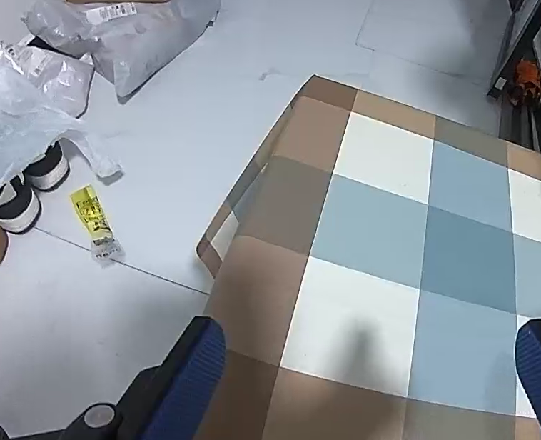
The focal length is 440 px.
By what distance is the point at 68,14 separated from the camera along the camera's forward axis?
2.763 ft

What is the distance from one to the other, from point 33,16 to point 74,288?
62.7 cm

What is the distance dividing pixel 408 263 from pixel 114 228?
59.5 centimetres

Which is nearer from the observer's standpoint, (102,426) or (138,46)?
(102,426)

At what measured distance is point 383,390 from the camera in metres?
0.20

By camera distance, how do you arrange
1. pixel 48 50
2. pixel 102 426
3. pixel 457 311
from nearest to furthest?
1. pixel 102 426
2. pixel 457 311
3. pixel 48 50

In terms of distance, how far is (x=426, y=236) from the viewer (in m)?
0.25

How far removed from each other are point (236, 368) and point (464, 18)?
1.50 meters

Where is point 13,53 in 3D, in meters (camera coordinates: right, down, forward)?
(-0.546, -0.323, 0.743)

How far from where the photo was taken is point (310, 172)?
0.27 meters

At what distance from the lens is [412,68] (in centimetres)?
107.3

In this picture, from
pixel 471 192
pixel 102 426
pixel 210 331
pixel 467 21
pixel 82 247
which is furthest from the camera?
pixel 467 21

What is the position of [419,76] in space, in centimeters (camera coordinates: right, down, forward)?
(37.7, -37.9, 105.8)

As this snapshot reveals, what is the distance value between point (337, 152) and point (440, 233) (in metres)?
0.08

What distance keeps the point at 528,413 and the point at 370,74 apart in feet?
3.18

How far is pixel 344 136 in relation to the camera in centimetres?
29.0

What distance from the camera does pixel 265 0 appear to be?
3.867 feet

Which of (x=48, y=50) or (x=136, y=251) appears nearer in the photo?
(x=136, y=251)

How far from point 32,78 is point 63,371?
555mm

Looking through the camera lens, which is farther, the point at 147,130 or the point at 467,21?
the point at 467,21

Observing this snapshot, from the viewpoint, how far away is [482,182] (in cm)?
28.2

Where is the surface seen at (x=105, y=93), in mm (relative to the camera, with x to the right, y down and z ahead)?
(-372, -269, 893)

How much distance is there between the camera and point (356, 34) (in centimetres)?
113.3
